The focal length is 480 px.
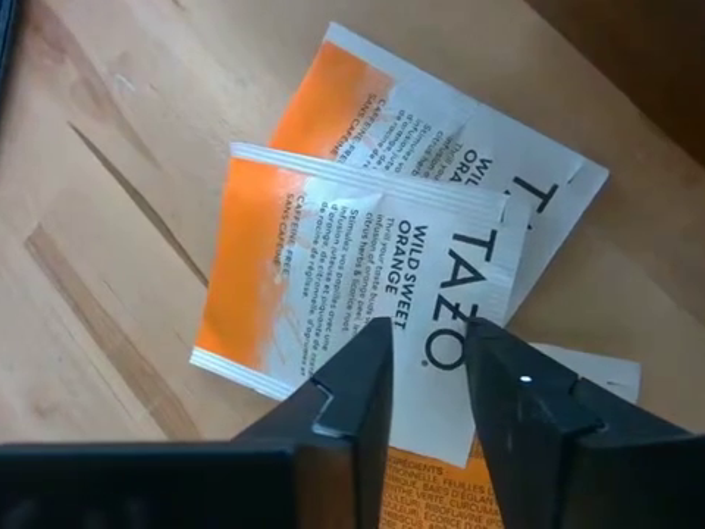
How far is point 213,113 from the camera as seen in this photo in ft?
0.49

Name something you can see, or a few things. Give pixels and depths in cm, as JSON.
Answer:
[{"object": "top orange-white sachet", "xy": [366, 265], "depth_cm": 12.0}, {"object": "printed name", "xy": [428, 329], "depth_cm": 11.6}]

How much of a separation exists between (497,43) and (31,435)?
19.5 cm

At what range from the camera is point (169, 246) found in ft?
0.51

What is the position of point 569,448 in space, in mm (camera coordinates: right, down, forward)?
(28, 23, 59)

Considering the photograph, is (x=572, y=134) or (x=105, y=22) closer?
(x=572, y=134)

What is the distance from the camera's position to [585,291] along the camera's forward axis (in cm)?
11.1

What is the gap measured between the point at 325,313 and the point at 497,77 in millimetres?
75

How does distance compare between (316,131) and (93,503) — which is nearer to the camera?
(93,503)

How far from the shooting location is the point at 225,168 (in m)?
0.15

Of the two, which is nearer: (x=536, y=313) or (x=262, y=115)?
(x=536, y=313)

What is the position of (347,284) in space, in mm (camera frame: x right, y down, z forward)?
(-1, 5, 122)

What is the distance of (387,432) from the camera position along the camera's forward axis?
0.09 m

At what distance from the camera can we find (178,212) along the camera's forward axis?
153 millimetres

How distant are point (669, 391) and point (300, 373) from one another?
90 mm

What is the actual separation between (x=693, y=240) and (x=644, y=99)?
0.03 m

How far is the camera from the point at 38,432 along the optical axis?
0.567 ft

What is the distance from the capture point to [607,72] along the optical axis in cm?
10.9
